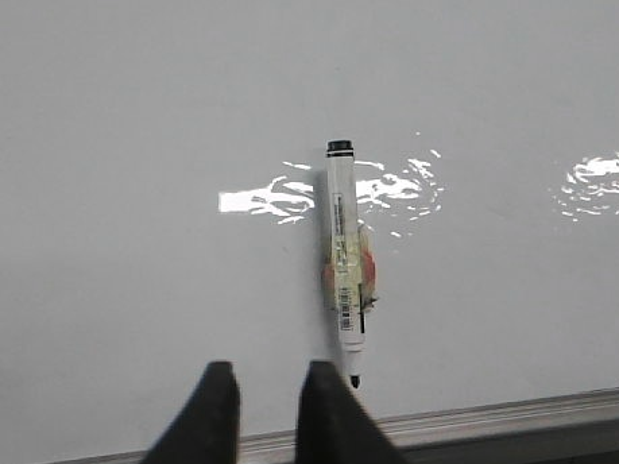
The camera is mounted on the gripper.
Operator: Depth reading at the white black-capped marker at (344, 262)?
Robot: 36.2 centimetres
Operator: Depth reading at the large glossy white whiteboard at (82, 167)?
Robot: 35.8 centimetres
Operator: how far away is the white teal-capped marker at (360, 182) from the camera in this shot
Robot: Not in the image
